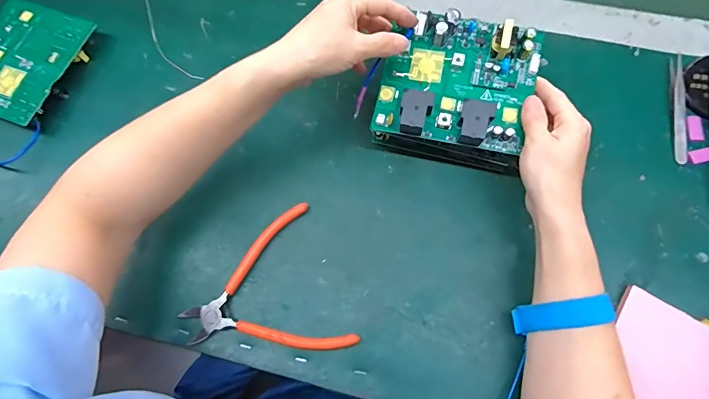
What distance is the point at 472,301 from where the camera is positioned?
0.34 m

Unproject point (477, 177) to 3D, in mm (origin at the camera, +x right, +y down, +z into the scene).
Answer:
(119, -21, 369)

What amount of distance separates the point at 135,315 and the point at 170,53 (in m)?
0.27

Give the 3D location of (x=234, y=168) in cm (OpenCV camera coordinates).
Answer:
(-11.9, -3.1, 38.0)

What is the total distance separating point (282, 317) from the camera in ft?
1.11

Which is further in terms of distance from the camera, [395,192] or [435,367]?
[395,192]

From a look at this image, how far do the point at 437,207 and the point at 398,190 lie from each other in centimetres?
4.0

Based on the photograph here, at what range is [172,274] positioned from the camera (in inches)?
13.71

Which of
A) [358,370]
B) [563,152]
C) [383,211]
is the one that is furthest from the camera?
[383,211]

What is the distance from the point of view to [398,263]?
350mm

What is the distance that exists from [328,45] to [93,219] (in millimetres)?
207

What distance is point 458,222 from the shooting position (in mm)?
357

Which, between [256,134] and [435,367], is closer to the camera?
[435,367]

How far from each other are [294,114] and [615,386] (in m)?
0.35

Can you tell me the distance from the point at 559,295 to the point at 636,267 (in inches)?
4.57

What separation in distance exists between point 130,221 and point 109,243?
2.1cm

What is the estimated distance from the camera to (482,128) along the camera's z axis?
1.018ft

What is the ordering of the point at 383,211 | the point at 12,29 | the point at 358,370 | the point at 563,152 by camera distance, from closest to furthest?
the point at 563,152, the point at 358,370, the point at 383,211, the point at 12,29

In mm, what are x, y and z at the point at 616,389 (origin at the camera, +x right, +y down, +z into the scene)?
(174, 126, 254)

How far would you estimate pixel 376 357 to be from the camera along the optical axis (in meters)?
0.33

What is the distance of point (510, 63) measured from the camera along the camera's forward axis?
331mm

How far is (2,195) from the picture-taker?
0.38 meters
